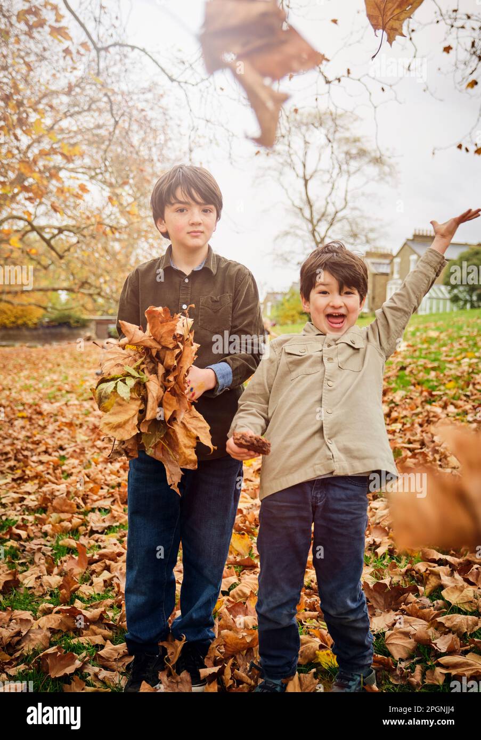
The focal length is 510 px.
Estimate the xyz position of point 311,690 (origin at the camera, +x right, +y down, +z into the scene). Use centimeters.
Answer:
(28, 128, 203)

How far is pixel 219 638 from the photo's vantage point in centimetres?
236

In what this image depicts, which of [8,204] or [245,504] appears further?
[8,204]

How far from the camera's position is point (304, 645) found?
2264 millimetres

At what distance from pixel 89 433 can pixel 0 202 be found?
443 centimetres

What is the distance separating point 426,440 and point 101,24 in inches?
213

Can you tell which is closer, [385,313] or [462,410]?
[385,313]

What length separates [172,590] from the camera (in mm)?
2234

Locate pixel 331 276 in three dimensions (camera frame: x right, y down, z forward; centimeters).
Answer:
(36, -37, 202)

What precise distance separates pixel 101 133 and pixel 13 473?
7.21m

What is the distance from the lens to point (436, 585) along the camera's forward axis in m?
2.56

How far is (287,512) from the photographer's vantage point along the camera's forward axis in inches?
74.0

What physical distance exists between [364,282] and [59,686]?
2147 mm

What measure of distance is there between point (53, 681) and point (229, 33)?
4.40m

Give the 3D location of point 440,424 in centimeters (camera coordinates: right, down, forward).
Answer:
(178, 48, 454)

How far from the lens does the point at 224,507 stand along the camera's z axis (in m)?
2.17

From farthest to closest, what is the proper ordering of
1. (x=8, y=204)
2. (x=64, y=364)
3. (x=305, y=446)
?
(x=64, y=364)
(x=8, y=204)
(x=305, y=446)

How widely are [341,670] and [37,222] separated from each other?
13.2m

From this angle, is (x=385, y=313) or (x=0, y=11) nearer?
(x=385, y=313)

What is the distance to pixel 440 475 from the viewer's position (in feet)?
11.1

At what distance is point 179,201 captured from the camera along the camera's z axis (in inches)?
81.6

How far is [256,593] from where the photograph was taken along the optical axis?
284 centimetres

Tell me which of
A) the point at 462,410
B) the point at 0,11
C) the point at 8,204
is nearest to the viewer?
the point at 462,410
